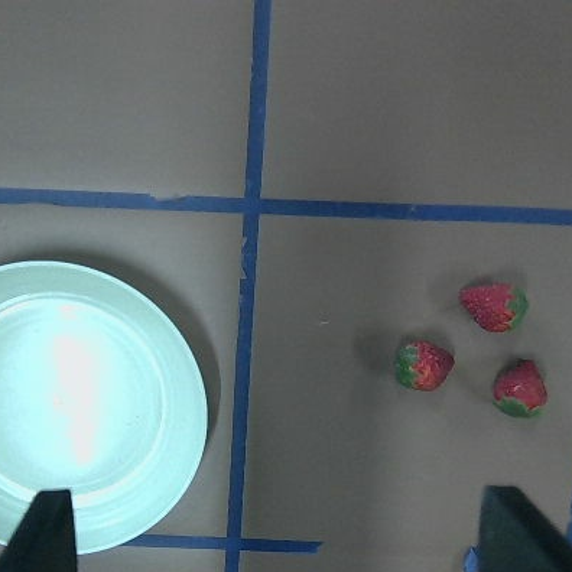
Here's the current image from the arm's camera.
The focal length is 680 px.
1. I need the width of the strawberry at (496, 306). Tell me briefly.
Looks like 1.4 in.
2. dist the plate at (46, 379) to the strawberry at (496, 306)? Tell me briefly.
approx 11.2 in
